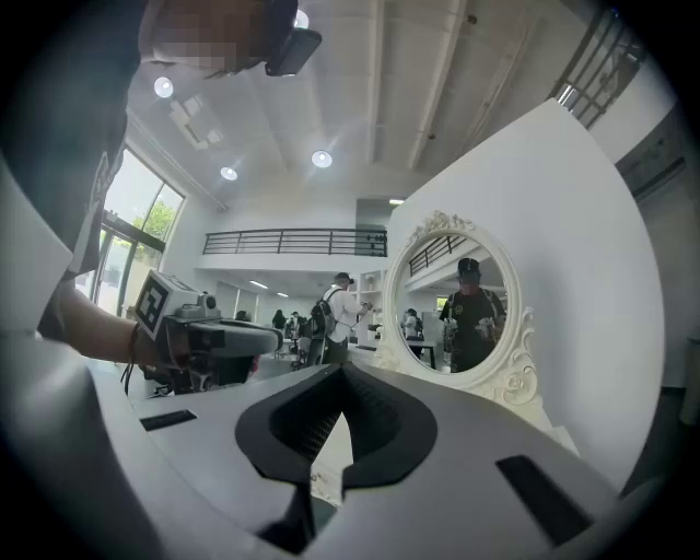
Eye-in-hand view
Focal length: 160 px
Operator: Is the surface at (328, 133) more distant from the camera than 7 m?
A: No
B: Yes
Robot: A
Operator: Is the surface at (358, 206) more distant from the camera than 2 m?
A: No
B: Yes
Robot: B
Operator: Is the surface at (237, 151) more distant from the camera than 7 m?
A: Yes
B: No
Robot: B
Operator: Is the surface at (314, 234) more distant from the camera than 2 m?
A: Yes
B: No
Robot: A
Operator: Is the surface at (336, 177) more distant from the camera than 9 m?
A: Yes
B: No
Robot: B
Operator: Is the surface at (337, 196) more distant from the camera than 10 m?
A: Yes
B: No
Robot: B
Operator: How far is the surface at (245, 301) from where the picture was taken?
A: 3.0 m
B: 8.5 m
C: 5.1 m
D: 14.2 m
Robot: C
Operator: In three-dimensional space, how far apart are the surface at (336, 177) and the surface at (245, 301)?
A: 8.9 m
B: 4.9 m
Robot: B
